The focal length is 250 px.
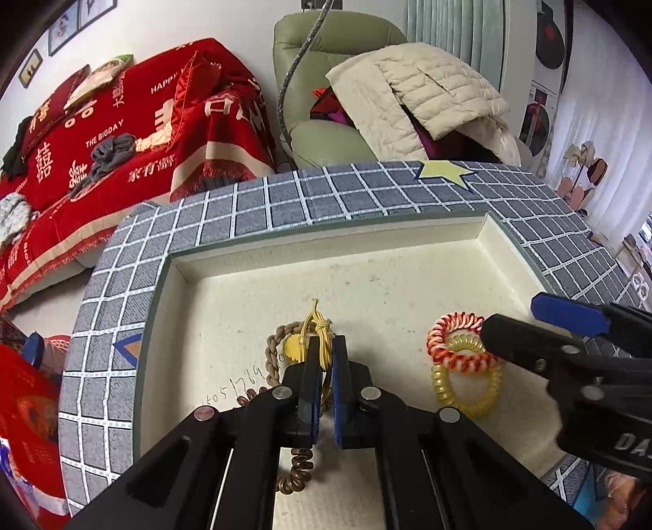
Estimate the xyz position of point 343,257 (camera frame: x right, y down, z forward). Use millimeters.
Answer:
(12, -18, 208)

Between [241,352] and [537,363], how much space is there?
6.51 inches

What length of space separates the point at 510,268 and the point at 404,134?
0.445 meters

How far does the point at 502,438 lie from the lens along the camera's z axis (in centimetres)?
10.6

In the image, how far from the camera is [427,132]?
1.594 ft

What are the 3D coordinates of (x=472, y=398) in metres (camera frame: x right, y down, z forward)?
(0.089, 0.074, 0.125)

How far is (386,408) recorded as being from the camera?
0.071 metres

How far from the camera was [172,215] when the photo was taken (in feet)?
0.886

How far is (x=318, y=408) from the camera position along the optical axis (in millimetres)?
81

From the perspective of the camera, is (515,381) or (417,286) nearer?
(515,381)

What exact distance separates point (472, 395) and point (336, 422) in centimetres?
10.5

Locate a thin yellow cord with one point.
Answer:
(322,338)

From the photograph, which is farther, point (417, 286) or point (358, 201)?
point (358, 201)

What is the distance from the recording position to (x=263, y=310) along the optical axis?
17.7cm

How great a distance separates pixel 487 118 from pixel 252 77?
117.4cm

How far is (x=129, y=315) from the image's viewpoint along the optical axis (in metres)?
0.175

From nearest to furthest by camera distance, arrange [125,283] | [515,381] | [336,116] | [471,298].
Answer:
[515,381] → [471,298] → [125,283] → [336,116]

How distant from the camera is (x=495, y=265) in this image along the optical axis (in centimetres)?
20.2
